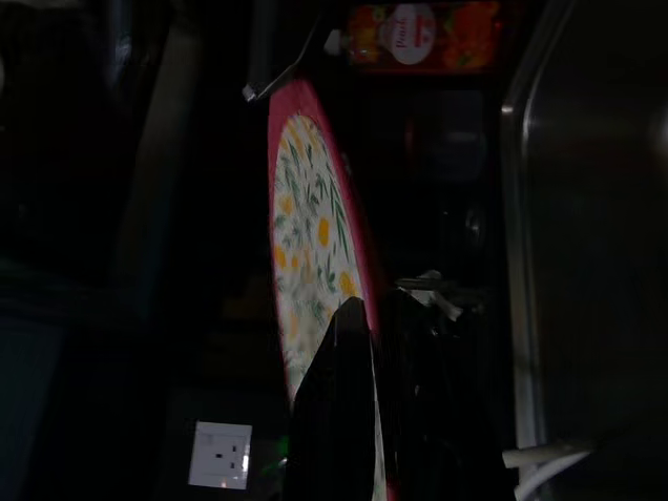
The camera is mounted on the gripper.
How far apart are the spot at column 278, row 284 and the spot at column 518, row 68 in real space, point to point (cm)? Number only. 46.2
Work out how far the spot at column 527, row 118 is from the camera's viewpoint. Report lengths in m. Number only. 0.564
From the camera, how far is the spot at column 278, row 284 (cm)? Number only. 28.4
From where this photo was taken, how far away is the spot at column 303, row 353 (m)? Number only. 0.240
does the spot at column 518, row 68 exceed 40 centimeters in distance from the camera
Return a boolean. True
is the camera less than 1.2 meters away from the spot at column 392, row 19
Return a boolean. True
